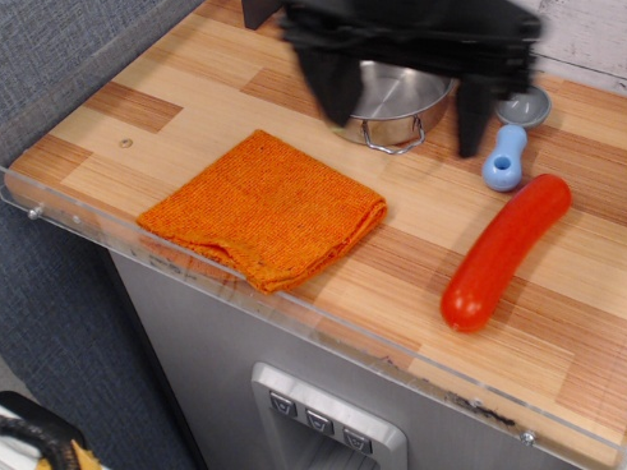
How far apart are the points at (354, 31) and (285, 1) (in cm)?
2.8
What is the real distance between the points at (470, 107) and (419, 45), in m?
0.030
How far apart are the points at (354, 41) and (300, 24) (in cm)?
2.1
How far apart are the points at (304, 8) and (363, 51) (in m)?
0.027
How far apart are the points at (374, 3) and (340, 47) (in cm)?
3.8
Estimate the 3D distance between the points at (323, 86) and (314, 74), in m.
0.006
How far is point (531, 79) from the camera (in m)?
0.280
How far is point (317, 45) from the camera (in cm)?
29.0
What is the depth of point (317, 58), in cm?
29.4
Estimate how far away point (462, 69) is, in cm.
27.8
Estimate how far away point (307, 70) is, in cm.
30.2
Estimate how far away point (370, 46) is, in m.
0.292
